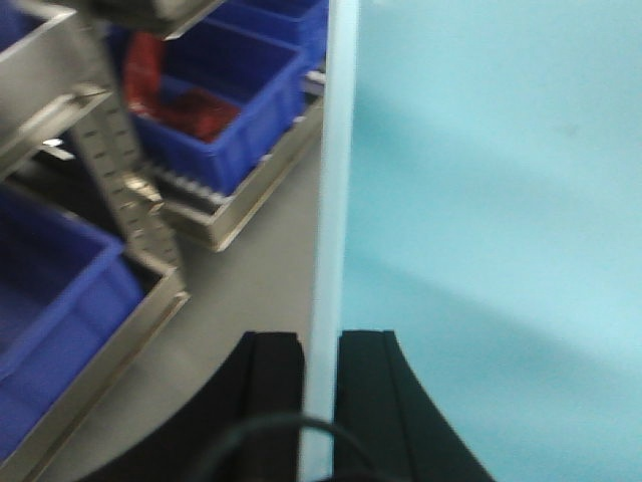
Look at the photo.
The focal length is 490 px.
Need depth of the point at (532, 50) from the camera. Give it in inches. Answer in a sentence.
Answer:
The point at (532, 50) is at a depth of 7.3 inches.
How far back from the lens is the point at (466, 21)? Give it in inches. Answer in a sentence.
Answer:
In this image, the depth of the point at (466, 21) is roughly 7.4 inches.
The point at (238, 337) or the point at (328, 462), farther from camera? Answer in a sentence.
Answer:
Of the point at (238, 337) and the point at (328, 462), the more remote from the camera is the point at (238, 337).
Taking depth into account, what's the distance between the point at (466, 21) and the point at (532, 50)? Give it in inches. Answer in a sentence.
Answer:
The point at (466, 21) and the point at (532, 50) are 1.0 inches apart.
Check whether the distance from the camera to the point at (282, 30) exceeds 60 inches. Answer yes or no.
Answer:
no
